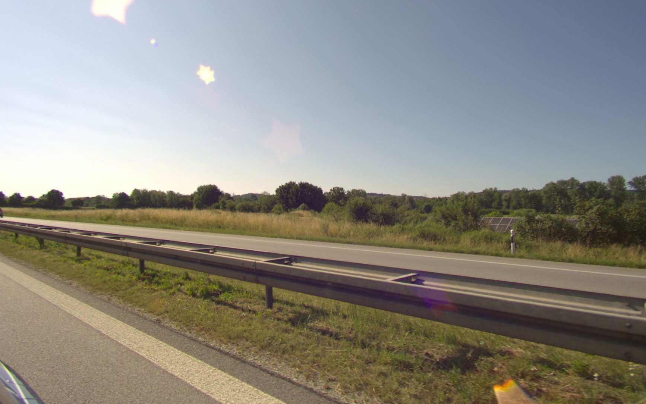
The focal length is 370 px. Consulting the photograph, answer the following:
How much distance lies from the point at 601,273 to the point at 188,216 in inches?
1340

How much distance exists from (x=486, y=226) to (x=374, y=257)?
15.3 metres

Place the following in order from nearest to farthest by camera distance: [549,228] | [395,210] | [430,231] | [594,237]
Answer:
[594,237], [549,228], [430,231], [395,210]

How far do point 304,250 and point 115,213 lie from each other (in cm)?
4780

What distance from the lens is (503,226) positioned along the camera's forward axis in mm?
23998

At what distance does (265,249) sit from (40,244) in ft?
27.2

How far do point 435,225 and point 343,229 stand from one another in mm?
6500

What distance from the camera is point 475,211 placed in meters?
26.3

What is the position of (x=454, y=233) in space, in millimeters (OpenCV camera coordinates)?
(8543, 2003, 24542)

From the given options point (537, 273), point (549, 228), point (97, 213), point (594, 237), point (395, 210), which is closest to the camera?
point (537, 273)

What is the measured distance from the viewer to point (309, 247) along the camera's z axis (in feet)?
51.7

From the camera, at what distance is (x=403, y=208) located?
29.7 meters

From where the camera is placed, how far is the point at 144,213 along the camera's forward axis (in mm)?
43697

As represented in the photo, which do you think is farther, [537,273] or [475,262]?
[475,262]

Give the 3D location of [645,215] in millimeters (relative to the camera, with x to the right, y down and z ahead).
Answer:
(16529, 692, 19679)

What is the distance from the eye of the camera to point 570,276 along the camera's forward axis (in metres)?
8.89

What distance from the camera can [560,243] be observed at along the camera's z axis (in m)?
20.6

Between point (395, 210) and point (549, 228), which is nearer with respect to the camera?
point (549, 228)

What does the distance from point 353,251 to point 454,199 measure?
1513 cm

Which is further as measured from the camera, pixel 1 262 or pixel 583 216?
pixel 583 216

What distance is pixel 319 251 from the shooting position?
1381 centimetres

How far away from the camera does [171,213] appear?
39735 millimetres

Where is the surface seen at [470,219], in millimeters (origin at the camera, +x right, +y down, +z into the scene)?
(10018, 1174, 25604)
